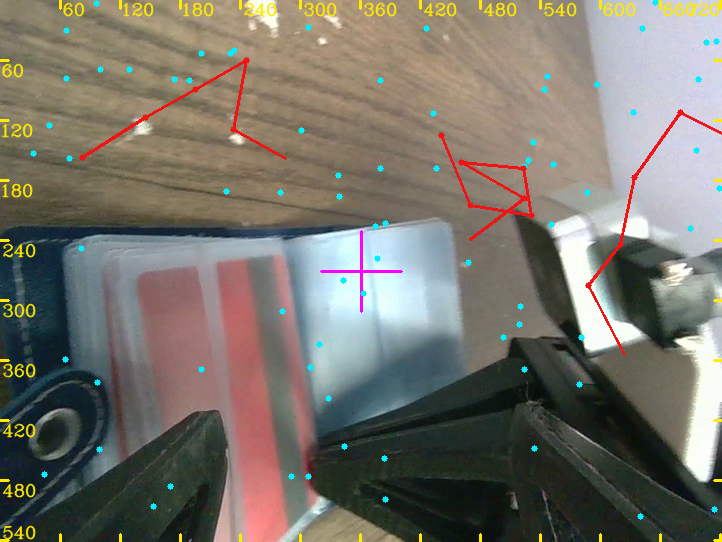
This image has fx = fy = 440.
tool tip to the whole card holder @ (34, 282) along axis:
2 cm
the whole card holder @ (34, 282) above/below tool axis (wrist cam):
up by 3 cm
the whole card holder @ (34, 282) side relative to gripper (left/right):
left
